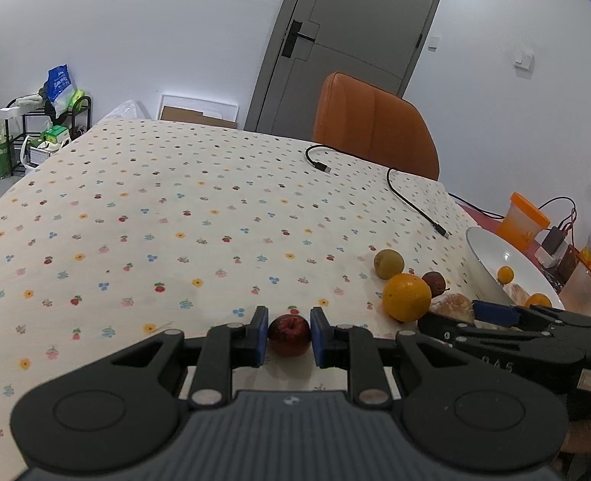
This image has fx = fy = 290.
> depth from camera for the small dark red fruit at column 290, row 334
about 13.0 cm
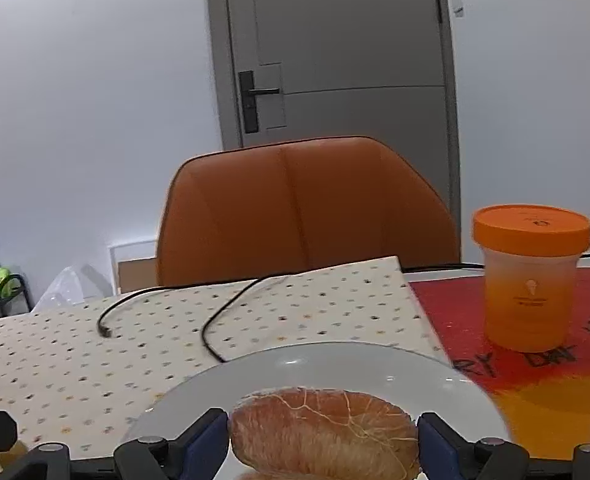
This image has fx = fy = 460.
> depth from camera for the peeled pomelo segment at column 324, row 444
about 11.6 cm
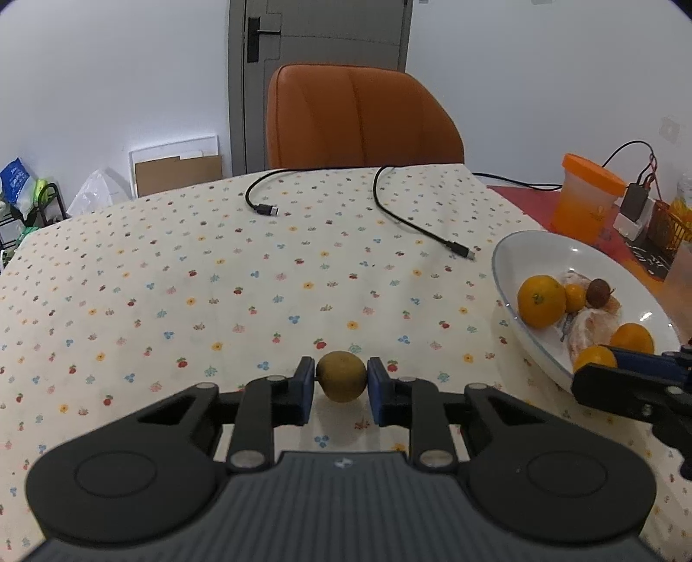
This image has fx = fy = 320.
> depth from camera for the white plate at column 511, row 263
about 23.2 cm
